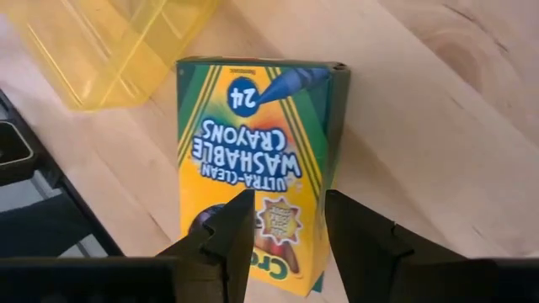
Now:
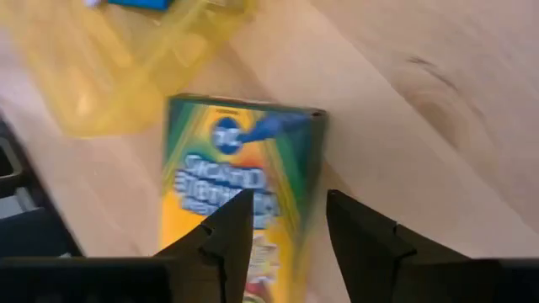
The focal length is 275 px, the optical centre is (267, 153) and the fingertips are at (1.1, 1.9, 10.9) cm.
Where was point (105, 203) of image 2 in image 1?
[120, 179]
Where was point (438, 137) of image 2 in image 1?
[459, 79]
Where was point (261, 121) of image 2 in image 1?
[278, 79]
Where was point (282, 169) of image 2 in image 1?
[302, 128]
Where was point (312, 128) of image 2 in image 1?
[333, 83]
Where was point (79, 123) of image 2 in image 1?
[83, 100]
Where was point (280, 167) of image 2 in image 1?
[300, 127]
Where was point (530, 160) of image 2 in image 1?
out of view
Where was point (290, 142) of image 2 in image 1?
[310, 99]
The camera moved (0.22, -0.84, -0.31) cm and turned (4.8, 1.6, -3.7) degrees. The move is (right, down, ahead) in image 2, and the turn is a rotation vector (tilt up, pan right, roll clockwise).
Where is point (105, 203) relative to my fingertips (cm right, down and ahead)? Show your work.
Same point in image 1: (120, 179)
Lens distortion: small, but the shift is too small to rely on once the turn is undone
Depth ≈ 20.2 cm
Right of the camera = (x - centre x) · depth / focal length = (105 - 267) · 20.2 / 275 = -11.9 cm
Down from the camera = (y - centre y) · depth / focal length = (203 - 153) · 20.2 / 275 = 3.7 cm
Offset = (right, down, depth) - fingertips = (-11.9, 3.7, 20.2) - (1.1, 1.9, 10.9) = (-13.0, 1.8, 9.3) cm
Is that point where the fingertips would close? no
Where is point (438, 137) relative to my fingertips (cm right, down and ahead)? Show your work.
Same point in image 1: (459, 79)
Lens distortion: small
Corrected for the turn = (459, 79) rotated by (-4.8, -1.6, 3.7) degrees = (448, 116)
Shift in y = 116 - 137 = -21 px
Pixels from centre = 116 - 153 = -37 px
Depth = (focal length · move down - pixels from centre · move ahead) / shift = (275 · (-0.84) - (-37) · (-0.31)) / (-21) = (-231 - 11.47) / (-21) = -242.47 / (-21) = 11.5 cm
Right of the camera = (x - centre x) · depth / focal length = (438 - 267) · 11.5 / 275 = 7.2 cm
Down from the camera = (y - centre y) · depth / focal length = (137 - 153) · 11.5 / 275 = -0.7 cm
Offset = (right, down, depth) - fingertips = (7.2, -0.7, 11.5) - (1.1, 1.9, 10.9) = (6.1, -2.6, 0.6) cm
Is that point where the fingertips would close? no
